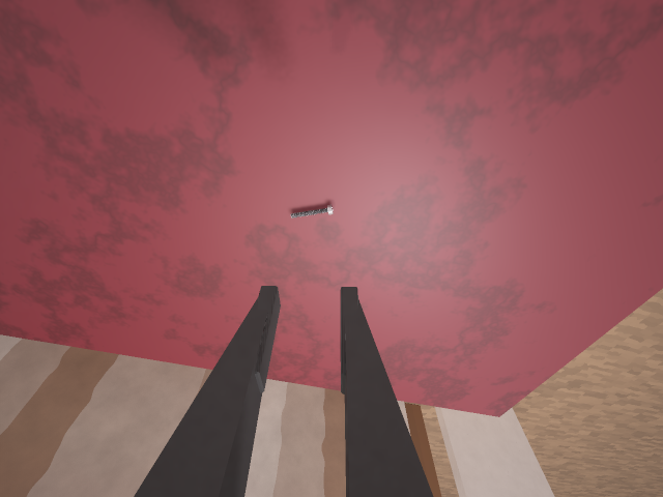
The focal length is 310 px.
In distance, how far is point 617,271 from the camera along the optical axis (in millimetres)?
278

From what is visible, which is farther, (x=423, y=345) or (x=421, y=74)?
(x=423, y=345)

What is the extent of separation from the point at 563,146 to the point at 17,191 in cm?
39.6

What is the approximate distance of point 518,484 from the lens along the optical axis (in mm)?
1186

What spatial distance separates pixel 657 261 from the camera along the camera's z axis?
0.27 m

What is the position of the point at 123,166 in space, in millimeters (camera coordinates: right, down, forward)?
(-148, -59, 219)

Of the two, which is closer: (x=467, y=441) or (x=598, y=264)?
(x=598, y=264)

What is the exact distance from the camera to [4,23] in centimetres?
17.1

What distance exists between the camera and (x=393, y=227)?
0.25 m

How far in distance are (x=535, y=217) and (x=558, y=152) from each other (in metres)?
0.05

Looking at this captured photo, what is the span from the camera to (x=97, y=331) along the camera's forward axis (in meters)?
0.32

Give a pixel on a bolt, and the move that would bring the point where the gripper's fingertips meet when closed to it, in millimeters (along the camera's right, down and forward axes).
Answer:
(313, 212), offset (-5, -47, 113)

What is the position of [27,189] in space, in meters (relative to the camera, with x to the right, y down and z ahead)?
(-0.227, -0.044, 0.230)

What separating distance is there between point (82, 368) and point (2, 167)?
502 millimetres

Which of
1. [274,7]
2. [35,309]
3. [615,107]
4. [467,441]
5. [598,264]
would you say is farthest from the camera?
[467,441]

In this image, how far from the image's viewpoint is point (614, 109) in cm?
19.8

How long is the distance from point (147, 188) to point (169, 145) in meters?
0.04

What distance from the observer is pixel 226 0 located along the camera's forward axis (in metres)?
0.17
